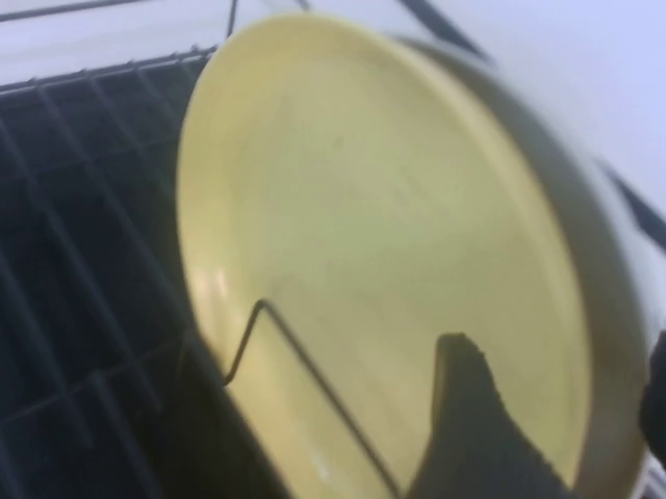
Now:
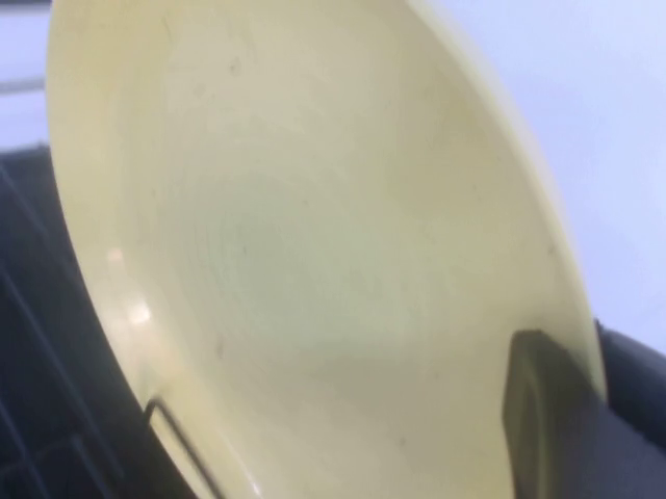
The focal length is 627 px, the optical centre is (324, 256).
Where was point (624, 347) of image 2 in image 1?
on the gripper
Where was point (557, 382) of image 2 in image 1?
on the gripper
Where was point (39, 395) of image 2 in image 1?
[129, 303]
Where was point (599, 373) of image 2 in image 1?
on the gripper
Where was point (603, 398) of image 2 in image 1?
on the gripper
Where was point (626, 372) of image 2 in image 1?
on the gripper
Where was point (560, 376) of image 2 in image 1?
on the gripper
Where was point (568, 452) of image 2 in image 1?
on the gripper
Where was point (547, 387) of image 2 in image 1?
on the gripper
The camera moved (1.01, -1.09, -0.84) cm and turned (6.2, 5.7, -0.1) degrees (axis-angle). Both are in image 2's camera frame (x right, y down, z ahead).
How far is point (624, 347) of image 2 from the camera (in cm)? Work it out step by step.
Same point in image 1: it moves with the camera, so can't triangulate
Depth ≈ 10.4 cm
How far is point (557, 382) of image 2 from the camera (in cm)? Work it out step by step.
Same point in image 1: it moves with the camera, so can't triangulate
Depth ≈ 9.4 cm
